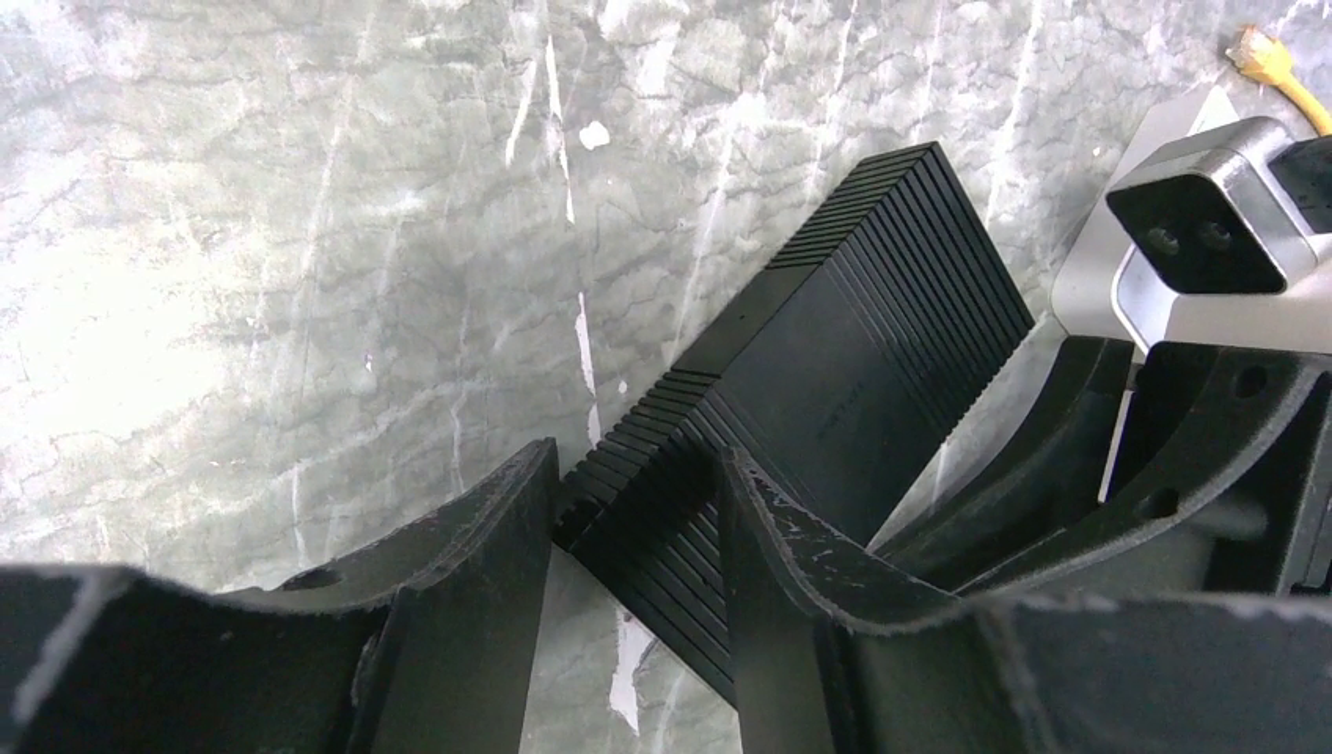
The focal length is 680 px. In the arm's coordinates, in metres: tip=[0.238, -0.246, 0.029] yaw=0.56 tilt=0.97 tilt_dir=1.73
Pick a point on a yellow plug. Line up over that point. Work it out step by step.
Yellow plug: at (1260, 55)
Spot straight below the gripper: (635, 460)
Offset right in the image ~ 0.290 m
Offset up in the image ~ 0.154 m
Image right, in the arm's axes = (cos(yaw), sin(yaw)) = (cos(0.56), sin(0.56)) = (0.847, 0.531)
Image up, in the arm's axes = (-sin(yaw), cos(yaw)) = (-0.531, 0.847)
Move = offset right * image right + offset up * image up = 0.290 * (0.847, 0.531) + 0.154 * (-0.531, 0.847) = (0.164, 0.284) m
Target = tip + move = (0.238, -0.246) + (0.164, 0.284) = (0.402, 0.038) m
Length of the move = sqrt(0.164**2 + 0.284**2) = 0.328 m
Lined up to begin with (within 0.02 m)? 0.328 >= 0.02, so no
